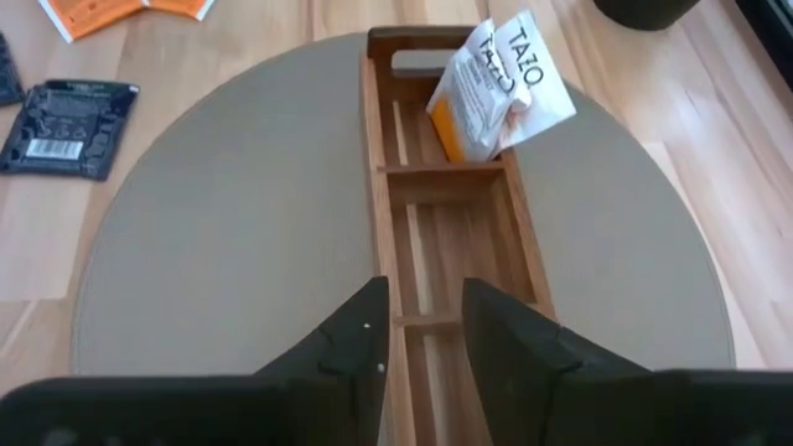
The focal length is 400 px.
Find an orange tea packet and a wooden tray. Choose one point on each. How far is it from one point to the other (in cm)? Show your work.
Orange tea packet: at (94, 17), depth ≈ 29.6 cm
Wooden tray: at (450, 209), depth ≈ 24.7 cm
Gap across the image ≈ 29.5 cm
Depth gap = 29.6 − 24.7 = 4.9 cm
Straight-line distance = √(gap across the image² + depth gap²) = √(29.5² + 4.9²) = 29.9 cm
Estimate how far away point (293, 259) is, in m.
0.237
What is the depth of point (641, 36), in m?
0.342
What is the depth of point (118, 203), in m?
0.242
